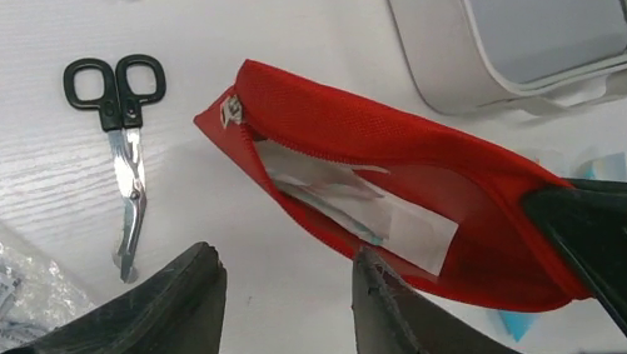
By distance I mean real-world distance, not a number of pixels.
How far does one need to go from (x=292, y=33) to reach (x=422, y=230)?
0.204 meters

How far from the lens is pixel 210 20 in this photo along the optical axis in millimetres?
377

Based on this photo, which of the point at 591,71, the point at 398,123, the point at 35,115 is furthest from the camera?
the point at 591,71

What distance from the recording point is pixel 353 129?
0.189 metres

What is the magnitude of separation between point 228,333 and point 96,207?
0.120m

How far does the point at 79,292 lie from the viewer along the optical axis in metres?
0.330

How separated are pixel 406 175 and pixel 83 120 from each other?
21.8 cm

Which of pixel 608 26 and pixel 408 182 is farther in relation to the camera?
pixel 608 26

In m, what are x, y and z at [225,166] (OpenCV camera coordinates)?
(-0.060, -0.007, 0.373)

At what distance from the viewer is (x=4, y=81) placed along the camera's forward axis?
1.069ft

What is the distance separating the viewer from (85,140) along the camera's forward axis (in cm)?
34.0

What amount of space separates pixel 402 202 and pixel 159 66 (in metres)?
0.196

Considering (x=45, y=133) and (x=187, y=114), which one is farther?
(x=187, y=114)

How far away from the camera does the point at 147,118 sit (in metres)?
0.356

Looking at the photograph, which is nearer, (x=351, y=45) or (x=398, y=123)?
(x=398, y=123)

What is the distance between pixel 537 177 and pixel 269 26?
0.241m

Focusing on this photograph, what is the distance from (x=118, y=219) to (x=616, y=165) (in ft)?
1.402

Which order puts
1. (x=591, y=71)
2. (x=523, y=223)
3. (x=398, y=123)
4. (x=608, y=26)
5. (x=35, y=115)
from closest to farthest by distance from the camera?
(x=398, y=123) → (x=523, y=223) → (x=35, y=115) → (x=591, y=71) → (x=608, y=26)

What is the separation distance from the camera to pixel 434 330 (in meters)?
0.086

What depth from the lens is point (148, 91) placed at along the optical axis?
14.05 inches

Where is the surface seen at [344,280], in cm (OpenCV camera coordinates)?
(2.3, 7.7, 39.8)

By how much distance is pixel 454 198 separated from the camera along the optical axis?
23.8 centimetres

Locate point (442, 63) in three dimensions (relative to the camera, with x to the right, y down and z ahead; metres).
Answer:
(0.092, -0.081, 0.394)
